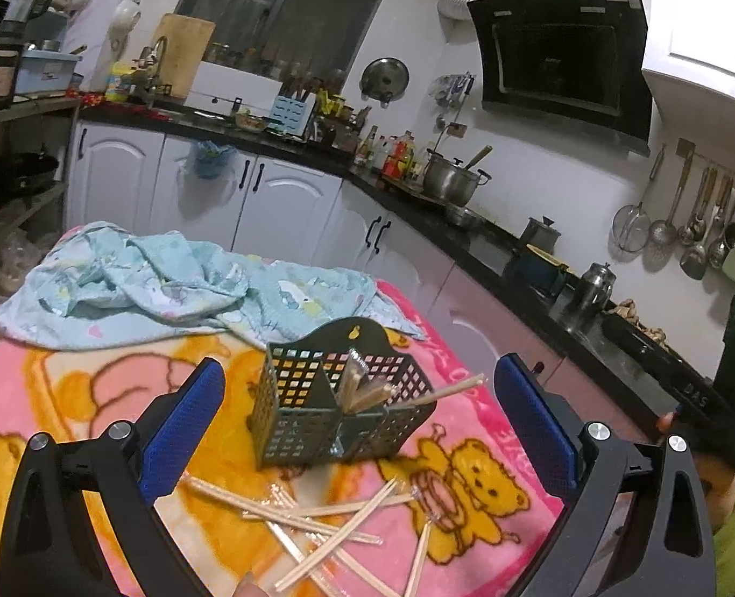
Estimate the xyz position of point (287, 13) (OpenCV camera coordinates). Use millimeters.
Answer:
(-461, -1680, 1378)

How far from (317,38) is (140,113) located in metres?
1.200

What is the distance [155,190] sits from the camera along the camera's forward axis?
1.118 metres

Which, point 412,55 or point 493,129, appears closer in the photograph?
point 493,129

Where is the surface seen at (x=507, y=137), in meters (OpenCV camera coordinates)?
(0.676, -0.747, 1.342)

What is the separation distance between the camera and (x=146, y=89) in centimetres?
112.5

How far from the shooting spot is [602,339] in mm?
602

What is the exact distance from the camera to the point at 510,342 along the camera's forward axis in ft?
2.209

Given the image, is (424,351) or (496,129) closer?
(424,351)

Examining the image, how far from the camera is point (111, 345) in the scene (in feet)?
1.081

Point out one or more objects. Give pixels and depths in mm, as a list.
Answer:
- holder (339, 404): 288 mm
- pink blanket (86, 414): 242 mm
- loose chopsticks (327, 529): 264 mm
- blue cloth (167, 291): 435 mm

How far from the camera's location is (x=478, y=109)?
150.3 centimetres

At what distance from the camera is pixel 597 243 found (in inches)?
38.23

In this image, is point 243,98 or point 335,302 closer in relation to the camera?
point 335,302

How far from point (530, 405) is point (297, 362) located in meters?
0.274

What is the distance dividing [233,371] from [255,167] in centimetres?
110.6

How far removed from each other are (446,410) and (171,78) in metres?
1.897

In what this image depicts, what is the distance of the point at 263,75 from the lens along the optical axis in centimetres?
149.9
